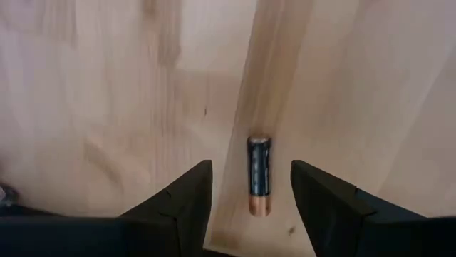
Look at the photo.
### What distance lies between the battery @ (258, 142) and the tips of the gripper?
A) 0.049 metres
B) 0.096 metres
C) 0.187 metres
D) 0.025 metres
D

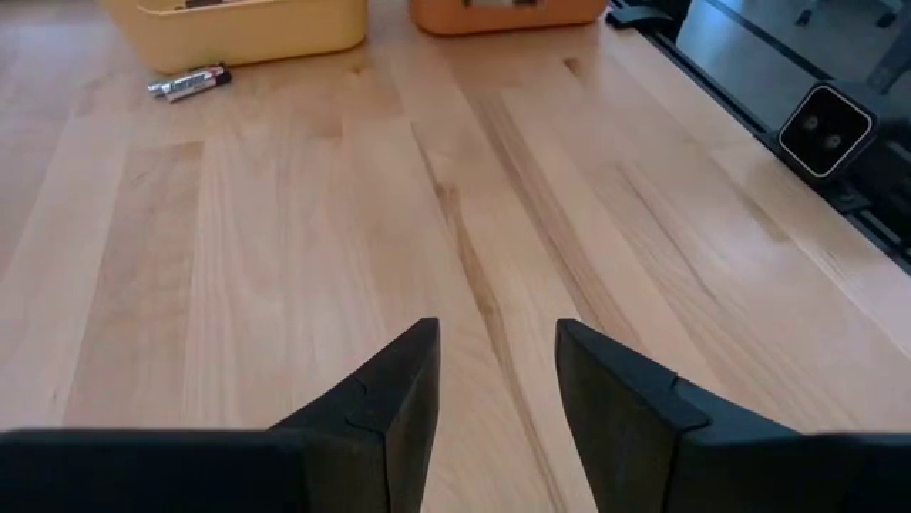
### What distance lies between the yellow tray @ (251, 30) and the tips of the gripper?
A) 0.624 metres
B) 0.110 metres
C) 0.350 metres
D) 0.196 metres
C

